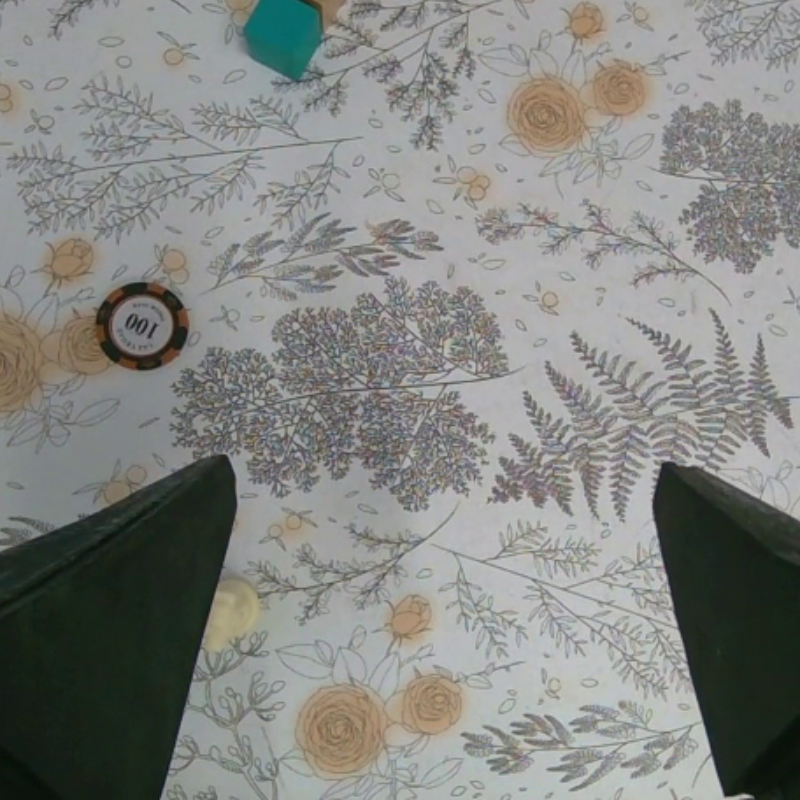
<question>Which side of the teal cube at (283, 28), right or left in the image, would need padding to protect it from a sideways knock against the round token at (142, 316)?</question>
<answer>Left.</answer>
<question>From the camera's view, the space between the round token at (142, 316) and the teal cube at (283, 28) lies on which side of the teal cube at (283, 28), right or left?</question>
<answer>Left.</answer>
